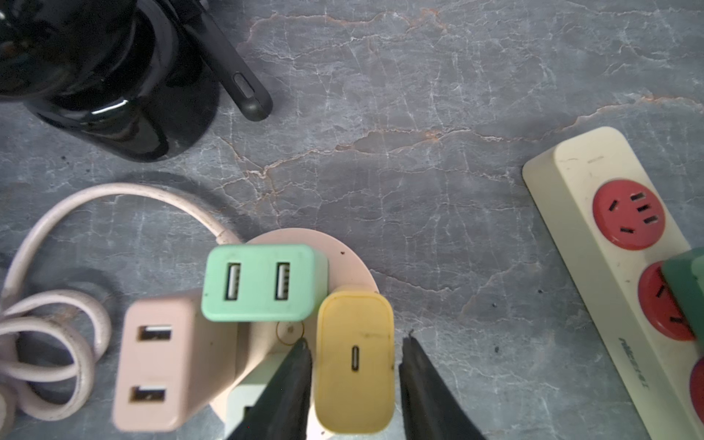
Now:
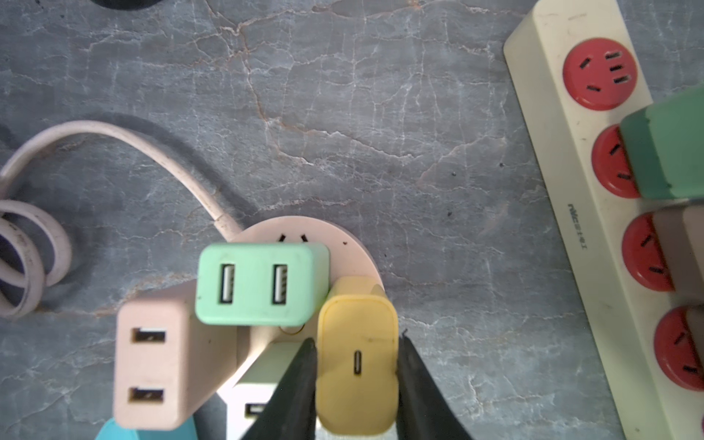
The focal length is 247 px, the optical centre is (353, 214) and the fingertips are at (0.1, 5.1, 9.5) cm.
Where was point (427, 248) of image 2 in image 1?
[479, 391]
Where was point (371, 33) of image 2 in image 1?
[394, 167]
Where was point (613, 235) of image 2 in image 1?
[679, 384]
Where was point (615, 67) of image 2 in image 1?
[642, 207]
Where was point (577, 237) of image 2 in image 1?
[635, 373]
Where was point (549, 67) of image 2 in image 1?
[579, 209]
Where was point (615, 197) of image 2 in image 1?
[671, 341]
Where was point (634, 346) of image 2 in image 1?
out of view
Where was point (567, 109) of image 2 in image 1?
[605, 250]
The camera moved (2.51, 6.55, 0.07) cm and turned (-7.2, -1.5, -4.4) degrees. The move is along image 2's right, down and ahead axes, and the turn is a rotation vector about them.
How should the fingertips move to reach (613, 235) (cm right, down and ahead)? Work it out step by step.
Match in image 1: (679, 384)
Lens distortion: small
Without the rotation = (679, 384) rotated by (7.2, 1.5, 4.4) degrees = (657, 369)
Shift in y = 369 − 235 = 134 px
Pixels from centre = 369 − 214 = 155 px
Depth = (focal length × move down − pixels from centre × move ahead) / shift = (247 × 6.55 − 155 × 0.07) / 134 = (1617.85 − 10.85) / 134 = 1607 / 134 = 12.0 cm
Right of the camera = (x − centre x) × depth / focal length = (613 − 353) × 12.0 / 247 = 12.6 cm
Down from the camera = (y − centre y) × depth / focal length = (235 − 214) × 12.0 / 247 = 1.0 cm
Offset = (right, down, depth) − fingertips = (12.6, 1.0, 12.0) − (0.1, 5.1, 9.5) = (12.5, -4.1, 2.5) cm
Is that point where the fingertips would close? no
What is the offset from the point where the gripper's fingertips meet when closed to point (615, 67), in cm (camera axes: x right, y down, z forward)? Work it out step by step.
Match in image 1: (642, 207)
Lens distortion: small
Without the rotation = (642, 207) rotated by (7.2, 1.5, 4.4) degrees = (660, 198)
Shift in y = 198 − 67 = 131 px
Pixels from centre = 198 − 214 = -16 px
Depth = (focal length × move down − pixels from centre × move ahead) / shift = (247 × 6.55 − (-16) × 0.07) / 131 = (1617.85 − (-1.12)) / 131 = 1618.97 / 131 = 12.4 cm
Right of the camera ≈ 13.2 cm
Down from the camera ≈ -6.9 cm
Offset = (right, down, depth) − fingertips = (13.2, -6.9, 12.4) − (0.1, 5.1, 9.5) = (13.1, -12.0, 2.9) cm
Is that point where the fingertips would close? no
